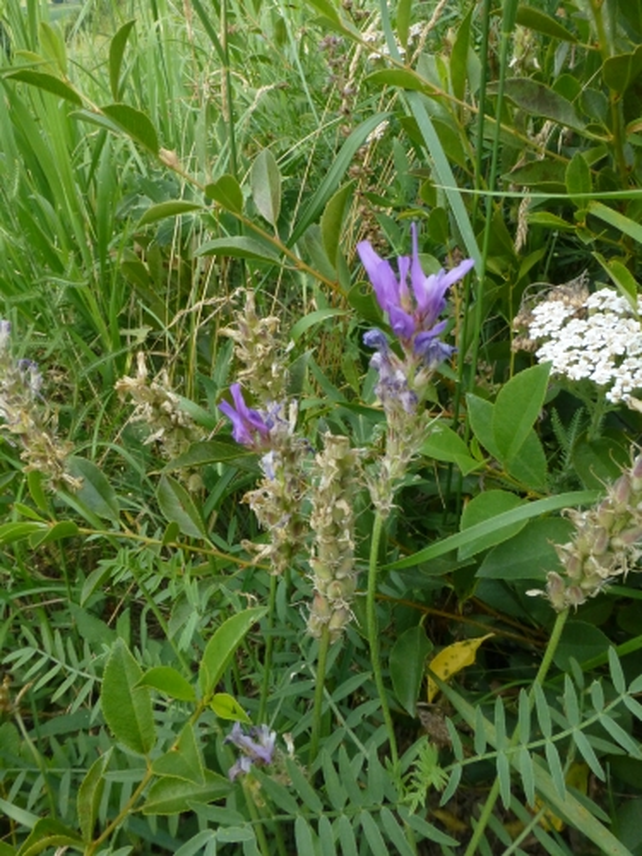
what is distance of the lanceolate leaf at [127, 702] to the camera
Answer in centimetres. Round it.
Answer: The camera is 24 centimetres from the lanceolate leaf at [127, 702].
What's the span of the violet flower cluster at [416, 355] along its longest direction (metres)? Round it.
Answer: It comes to about 0.05 metres.
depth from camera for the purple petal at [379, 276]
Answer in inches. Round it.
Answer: Around 8 inches.
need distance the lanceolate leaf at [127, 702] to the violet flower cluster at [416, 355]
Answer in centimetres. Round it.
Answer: Close to 8 centimetres.
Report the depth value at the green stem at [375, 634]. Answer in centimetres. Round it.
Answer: I'd say 25 centimetres.
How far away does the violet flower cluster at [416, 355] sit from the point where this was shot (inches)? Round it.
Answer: I'd say 9 inches.
